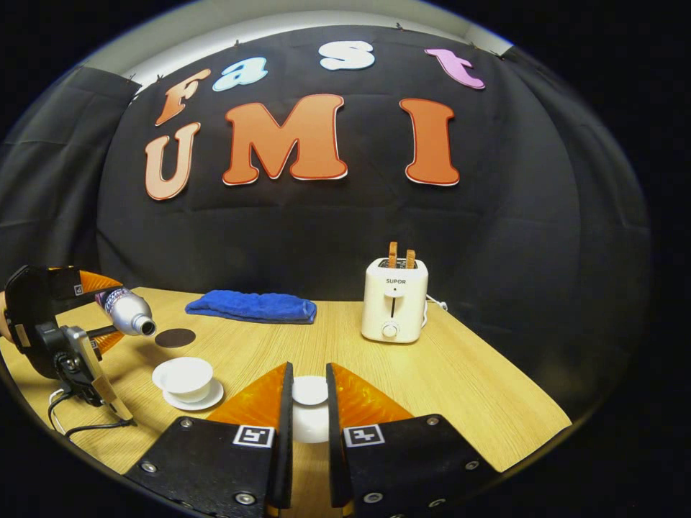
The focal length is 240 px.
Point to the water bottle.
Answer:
(129, 310)

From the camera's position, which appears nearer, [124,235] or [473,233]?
[473,233]

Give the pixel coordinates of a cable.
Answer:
(106, 426)

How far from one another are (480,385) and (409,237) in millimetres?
442

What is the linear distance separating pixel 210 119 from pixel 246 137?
0.22m

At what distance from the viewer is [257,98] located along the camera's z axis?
0.54 metres

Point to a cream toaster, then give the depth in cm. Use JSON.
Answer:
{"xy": [394, 298], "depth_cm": 40.4}

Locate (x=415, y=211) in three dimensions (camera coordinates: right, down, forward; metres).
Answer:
(0.185, -0.137, 0.571)

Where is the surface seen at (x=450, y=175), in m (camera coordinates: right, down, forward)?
(0.280, -0.243, 0.519)

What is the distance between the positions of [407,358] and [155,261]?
0.91m

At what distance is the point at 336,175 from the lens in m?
0.57

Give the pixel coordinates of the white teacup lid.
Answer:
(309,391)

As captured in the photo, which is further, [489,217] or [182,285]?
[182,285]

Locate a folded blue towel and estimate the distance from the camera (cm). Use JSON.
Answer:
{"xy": [250, 306], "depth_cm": 55.5}

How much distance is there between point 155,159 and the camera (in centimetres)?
60.4

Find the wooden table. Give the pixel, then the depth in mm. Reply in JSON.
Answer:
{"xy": [456, 389], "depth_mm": 260}

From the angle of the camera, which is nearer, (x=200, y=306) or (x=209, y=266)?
(x=200, y=306)

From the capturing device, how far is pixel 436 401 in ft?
0.79

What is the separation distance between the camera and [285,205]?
0.61 meters

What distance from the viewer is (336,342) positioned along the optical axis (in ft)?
1.45

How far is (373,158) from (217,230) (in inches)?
20.67

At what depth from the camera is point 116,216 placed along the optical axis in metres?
0.64

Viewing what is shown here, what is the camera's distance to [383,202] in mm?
577
